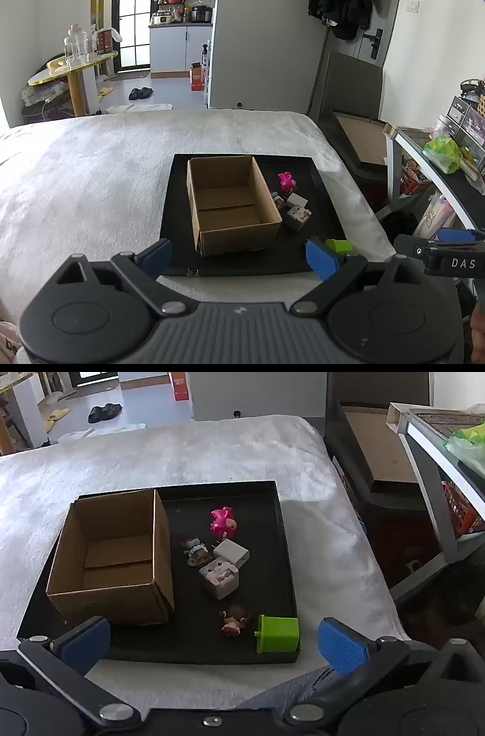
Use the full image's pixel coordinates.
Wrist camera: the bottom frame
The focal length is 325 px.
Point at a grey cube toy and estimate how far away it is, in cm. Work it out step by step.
Pixel: (220, 578)
Endpoints: (211, 561), (232, 592)
Apparent span = √((232 − 211)² + (592 − 561)²) = 37 px
Real span ≈ 5.3 cm
Distance from the camera = focal length × real span ÷ apparent span = 325 × 5.3 ÷ 37 = 46.6 cm
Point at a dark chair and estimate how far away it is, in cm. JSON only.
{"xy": [373, 385], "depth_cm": 84.2}
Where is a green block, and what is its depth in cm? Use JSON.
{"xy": [278, 634], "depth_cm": 36.6}
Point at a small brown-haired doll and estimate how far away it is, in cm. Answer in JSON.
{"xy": [235, 621], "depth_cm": 41.0}
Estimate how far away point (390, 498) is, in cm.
61.1
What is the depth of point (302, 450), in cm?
73.4
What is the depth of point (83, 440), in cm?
94.6
